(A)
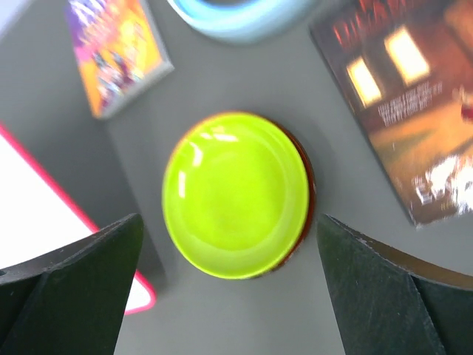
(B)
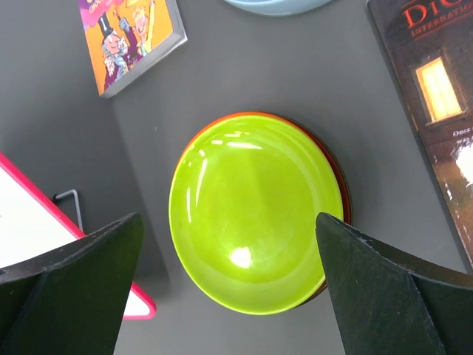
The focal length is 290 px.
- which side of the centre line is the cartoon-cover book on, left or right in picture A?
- left
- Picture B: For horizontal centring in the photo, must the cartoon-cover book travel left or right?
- right
